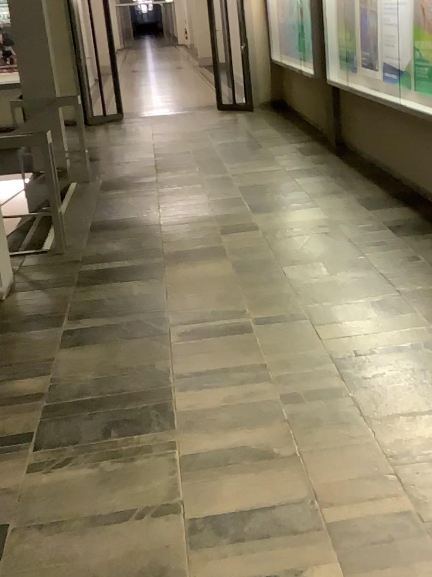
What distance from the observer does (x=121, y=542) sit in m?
2.79

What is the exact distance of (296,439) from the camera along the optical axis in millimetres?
3310

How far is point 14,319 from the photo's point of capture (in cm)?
492

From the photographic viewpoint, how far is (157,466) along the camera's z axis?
3224mm

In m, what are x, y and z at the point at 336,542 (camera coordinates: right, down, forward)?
(0.38, 0.79, 2.66)

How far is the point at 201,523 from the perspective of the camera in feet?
9.34

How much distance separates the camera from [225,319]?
4.59m

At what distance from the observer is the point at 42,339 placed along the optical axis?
460cm

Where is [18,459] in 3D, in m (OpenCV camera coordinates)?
(-0.77, 0.66, 3.39)

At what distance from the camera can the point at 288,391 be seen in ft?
12.2

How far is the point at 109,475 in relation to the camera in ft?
10.5
